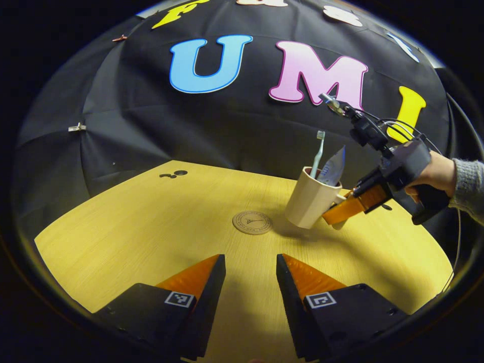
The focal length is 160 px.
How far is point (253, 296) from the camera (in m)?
0.180
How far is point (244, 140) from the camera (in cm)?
59.2
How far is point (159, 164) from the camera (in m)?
0.671
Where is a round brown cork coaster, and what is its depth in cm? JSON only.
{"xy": [252, 222], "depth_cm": 36.1}
